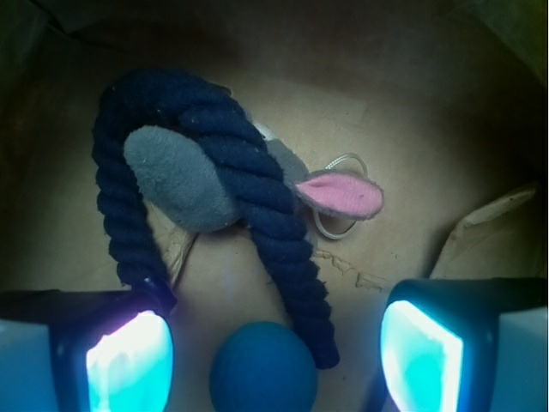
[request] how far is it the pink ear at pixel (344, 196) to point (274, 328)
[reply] 5.5 cm
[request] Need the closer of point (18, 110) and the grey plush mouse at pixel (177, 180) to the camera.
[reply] the grey plush mouse at pixel (177, 180)
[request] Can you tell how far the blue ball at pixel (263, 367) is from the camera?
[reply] 9.5 cm
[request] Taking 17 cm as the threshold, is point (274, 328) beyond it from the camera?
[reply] no
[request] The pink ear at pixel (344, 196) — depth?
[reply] 9.0 cm
